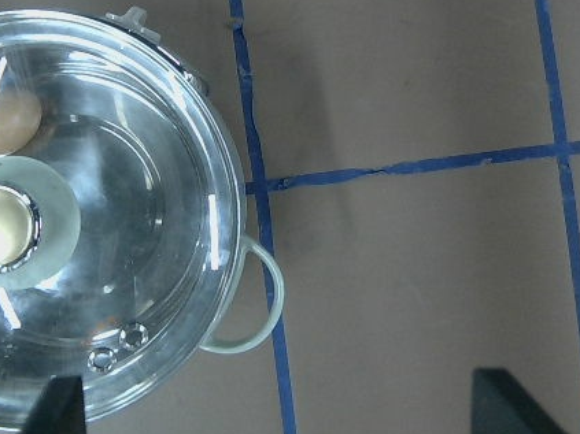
Where does the lid at <128, 182> sit laterally compared with the fingertips in metres? Just the number. Use signs: + is right.
-0.082
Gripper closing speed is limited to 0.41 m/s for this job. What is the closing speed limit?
The gripper closing speed limit is 0.41 m/s.
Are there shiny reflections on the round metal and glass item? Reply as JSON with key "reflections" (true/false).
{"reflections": true}
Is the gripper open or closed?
The gripper is open, with its two dark tips far apart.
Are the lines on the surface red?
No, they're blue.
